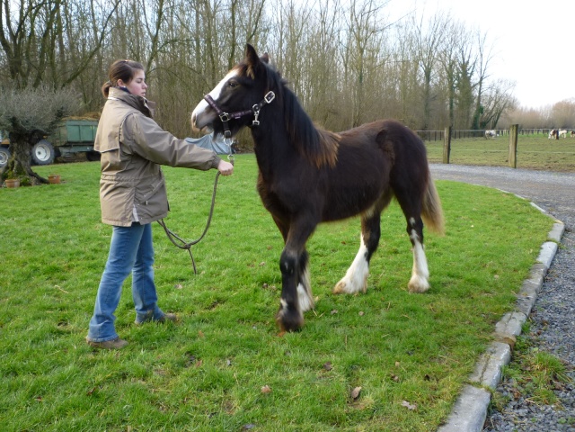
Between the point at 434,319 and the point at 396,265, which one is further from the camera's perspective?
the point at 396,265

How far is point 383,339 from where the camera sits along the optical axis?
3457 millimetres

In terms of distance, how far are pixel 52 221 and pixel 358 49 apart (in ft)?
65.7

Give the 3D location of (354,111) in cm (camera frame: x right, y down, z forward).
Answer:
(406, -635, 2434)

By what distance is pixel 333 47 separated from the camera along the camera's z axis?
24.8 meters

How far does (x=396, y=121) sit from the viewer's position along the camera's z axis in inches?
192

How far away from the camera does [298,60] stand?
81.1ft

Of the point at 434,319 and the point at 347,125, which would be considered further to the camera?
the point at 347,125

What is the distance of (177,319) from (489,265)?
13.2 feet

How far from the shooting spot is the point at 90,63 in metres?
23.0

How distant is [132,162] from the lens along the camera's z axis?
10.1ft

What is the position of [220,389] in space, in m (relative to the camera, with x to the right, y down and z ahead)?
(-0.45, 1.17, 2.72)

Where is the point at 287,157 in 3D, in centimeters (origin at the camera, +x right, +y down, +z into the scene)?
(0, -51, 350)

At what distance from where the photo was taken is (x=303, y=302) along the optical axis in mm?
3938

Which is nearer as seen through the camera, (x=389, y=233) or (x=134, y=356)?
(x=134, y=356)

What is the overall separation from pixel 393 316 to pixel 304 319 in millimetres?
904

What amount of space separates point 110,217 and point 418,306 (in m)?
3.02

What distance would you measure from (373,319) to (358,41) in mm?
21950

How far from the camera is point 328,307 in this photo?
4.12 meters

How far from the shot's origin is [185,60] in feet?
79.3

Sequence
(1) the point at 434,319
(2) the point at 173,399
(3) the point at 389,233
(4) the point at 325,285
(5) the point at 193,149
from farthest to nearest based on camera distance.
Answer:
(3) the point at 389,233, (4) the point at 325,285, (1) the point at 434,319, (5) the point at 193,149, (2) the point at 173,399

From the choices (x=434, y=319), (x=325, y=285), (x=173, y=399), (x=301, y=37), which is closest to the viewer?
(x=173, y=399)

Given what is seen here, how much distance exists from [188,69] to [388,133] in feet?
72.5
